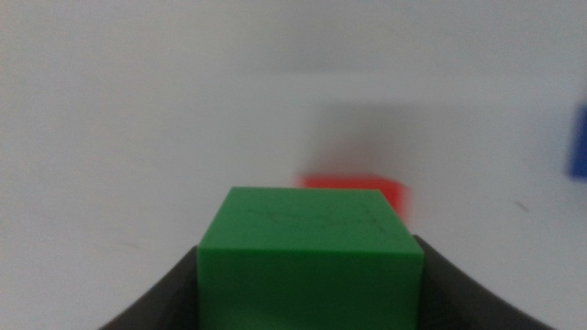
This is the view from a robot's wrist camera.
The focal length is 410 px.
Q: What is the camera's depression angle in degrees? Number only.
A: 85
